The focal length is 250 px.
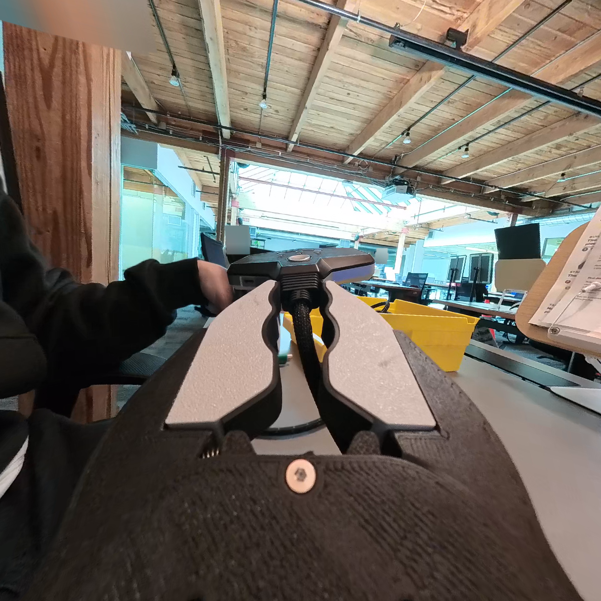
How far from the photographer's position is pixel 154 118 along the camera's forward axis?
447.3cm

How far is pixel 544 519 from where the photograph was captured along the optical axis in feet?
0.584

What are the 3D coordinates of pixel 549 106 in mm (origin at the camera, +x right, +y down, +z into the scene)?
(3445, -2683, 3489)

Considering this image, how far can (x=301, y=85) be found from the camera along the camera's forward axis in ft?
11.939

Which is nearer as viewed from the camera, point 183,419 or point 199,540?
point 199,540

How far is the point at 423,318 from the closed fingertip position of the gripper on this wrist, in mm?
315

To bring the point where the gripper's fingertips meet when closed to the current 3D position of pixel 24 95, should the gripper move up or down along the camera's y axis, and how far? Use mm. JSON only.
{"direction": "up", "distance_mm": 478}

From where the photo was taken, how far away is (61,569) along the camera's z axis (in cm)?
4.1

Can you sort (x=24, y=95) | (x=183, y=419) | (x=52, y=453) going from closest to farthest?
(x=183, y=419), (x=52, y=453), (x=24, y=95)

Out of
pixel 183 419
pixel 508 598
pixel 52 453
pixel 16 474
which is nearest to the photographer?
pixel 508 598

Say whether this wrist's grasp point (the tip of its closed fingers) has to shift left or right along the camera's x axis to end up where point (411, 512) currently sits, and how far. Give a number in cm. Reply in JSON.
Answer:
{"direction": "right", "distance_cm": 2.0}

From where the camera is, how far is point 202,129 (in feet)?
15.722

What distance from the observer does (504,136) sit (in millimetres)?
4318

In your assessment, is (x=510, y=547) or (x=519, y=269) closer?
(x=510, y=547)

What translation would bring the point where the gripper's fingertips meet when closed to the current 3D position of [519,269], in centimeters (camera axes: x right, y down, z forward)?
(149.9, -20.8, 158.4)

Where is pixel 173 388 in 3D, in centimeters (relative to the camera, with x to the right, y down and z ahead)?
(-3.6, 2.5, 7.1)

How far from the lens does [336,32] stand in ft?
8.094

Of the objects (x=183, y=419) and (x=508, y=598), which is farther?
(x=183, y=419)

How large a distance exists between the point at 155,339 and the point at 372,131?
5090 mm

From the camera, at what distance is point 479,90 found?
3.377 m

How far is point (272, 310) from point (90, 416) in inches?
36.91

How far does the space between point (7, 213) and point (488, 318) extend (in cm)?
270.8

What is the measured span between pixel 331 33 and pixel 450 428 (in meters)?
3.765

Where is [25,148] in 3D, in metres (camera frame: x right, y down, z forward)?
(-0.667, -0.369, 0.611)

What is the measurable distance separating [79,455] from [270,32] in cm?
413.8

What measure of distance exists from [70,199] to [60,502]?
72.8 cm

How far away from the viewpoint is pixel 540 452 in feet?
0.832
